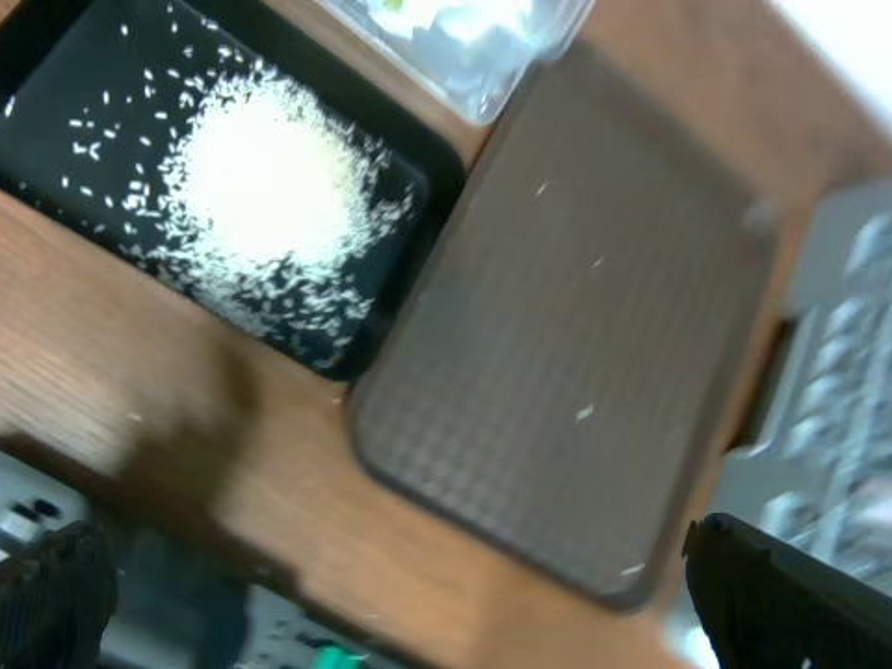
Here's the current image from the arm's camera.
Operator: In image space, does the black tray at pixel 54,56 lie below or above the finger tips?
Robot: In the image, the black tray at pixel 54,56 is above the finger tips.
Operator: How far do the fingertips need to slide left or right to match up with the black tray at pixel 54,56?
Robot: Looks like 8.1 in to the left.
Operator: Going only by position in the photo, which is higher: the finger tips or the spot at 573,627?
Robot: The finger tips are higher in the photo.
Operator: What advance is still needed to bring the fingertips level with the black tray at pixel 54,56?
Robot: It's 12.8 in.
